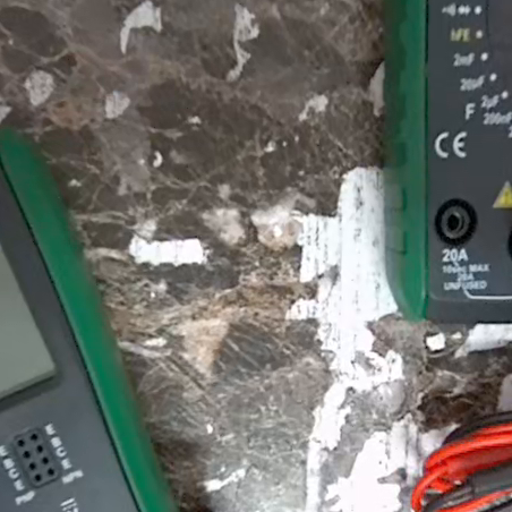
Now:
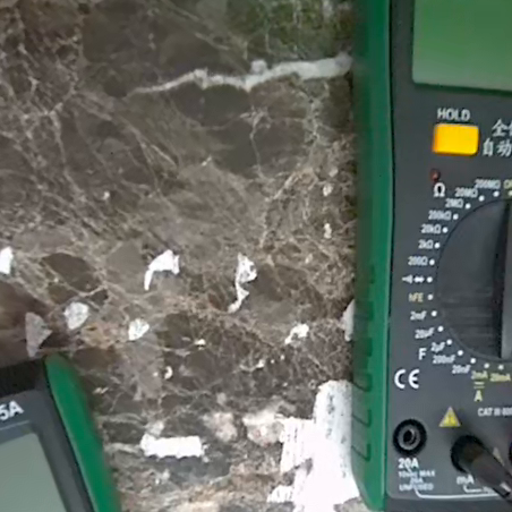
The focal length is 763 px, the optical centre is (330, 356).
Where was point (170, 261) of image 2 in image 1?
[150, 14]
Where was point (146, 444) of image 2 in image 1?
[136, 249]
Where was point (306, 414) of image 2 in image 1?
[329, 210]
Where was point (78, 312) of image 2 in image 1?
[42, 83]
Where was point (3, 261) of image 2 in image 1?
out of view
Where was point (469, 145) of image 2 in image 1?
out of view
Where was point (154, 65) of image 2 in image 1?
out of view
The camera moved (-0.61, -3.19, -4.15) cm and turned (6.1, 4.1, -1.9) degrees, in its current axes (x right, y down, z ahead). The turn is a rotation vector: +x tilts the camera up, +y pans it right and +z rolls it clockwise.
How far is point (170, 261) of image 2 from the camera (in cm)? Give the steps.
Same point in image 1: (150, 14)
Lens distortion: small, but non-square pixels can throw off triangulation
Depth by eye: about 22.7 cm
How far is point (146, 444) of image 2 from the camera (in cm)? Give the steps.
Same point in image 1: (136, 249)
Lens distortion: small, but non-square pixels can throw off triangulation
Depth by eye: about 23.2 cm
